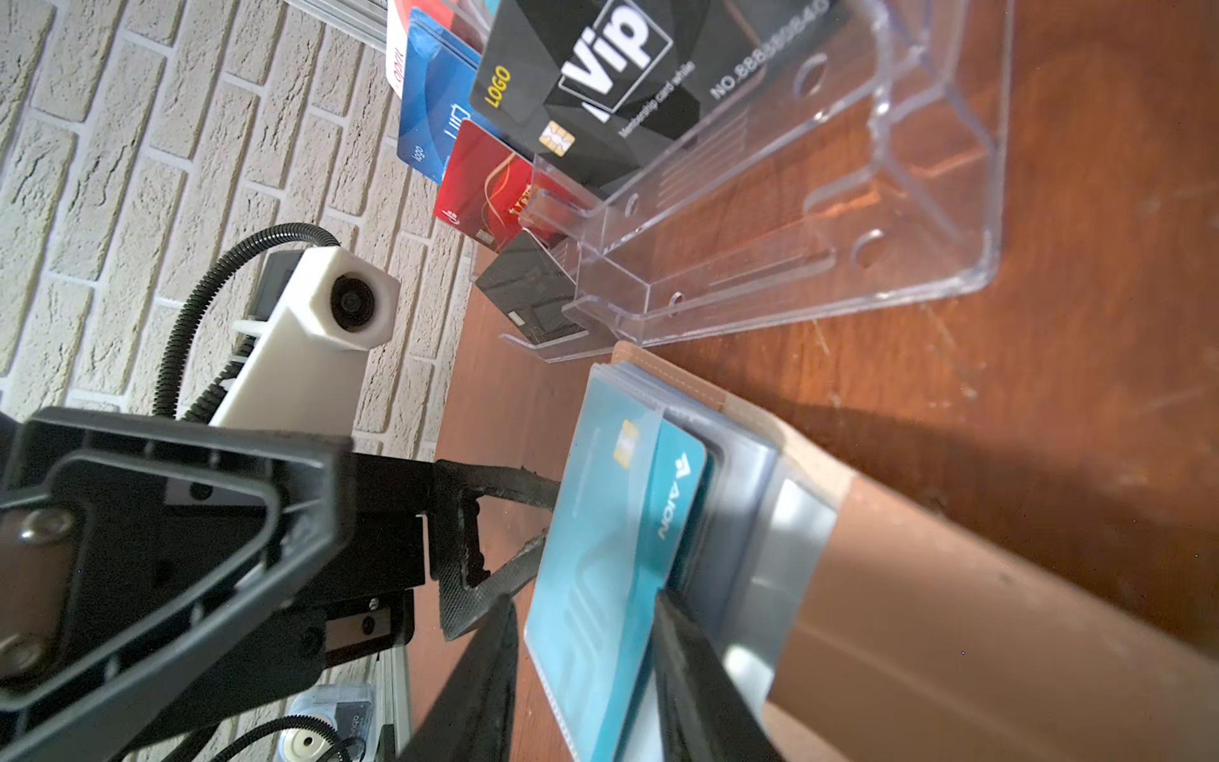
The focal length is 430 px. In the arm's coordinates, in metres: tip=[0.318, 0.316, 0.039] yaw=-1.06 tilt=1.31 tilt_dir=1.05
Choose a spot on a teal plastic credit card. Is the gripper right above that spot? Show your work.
Teal plastic credit card: at (613, 515)
Where the gripper would land: (579, 615)
Error right in the picture: about -0.007 m (measured in the arm's xy plane; from this camera angle, the point appears right of the landing spot)
Error up in the picture: about 0.023 m
Picture right, in the arm's axes = (cos(yaw), sin(yaw)) = (cos(-1.06), sin(-1.06)) = (0.489, -0.872)
Picture up, in the arm's axes = (-sin(yaw), cos(yaw)) = (0.872, 0.489)
Move = error right * picture right + error up * picture up = -0.007 * (0.489, -0.872) + 0.023 * (0.872, 0.489) = (0.017, 0.017) m
New position = tip + move = (0.318, 0.316) + (0.017, 0.017) = (0.335, 0.333) m
Distance to move = sqrt(0.017^2 + 0.017^2) = 0.024 m
Lined up (within 0.02 m)? 0.024 >= 0.02, so no
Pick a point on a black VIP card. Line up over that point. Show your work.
Black VIP card: at (594, 65)
Where the gripper would land: (579, 615)
Error right in the picture: about 0.048 m
Error up in the picture: about 0.107 m
Picture right, in the arm's axes = (cos(yaw), sin(yaw)) = (cos(-1.06), sin(-1.06)) = (0.489, -0.872)
Picture up, in the arm's axes = (-sin(yaw), cos(yaw)) = (0.872, 0.489)
Move = error right * picture right + error up * picture up = 0.048 * (0.489, -0.872) + 0.107 * (0.872, 0.489) = (0.117, 0.010) m
New position = tip + move = (0.318, 0.316) + (0.117, 0.010) = (0.435, 0.326) m
Distance to move = sqrt(0.117^2 + 0.010^2) = 0.117 m
Lined up already (within 0.02 m)? 0.117 >= 0.02, so no
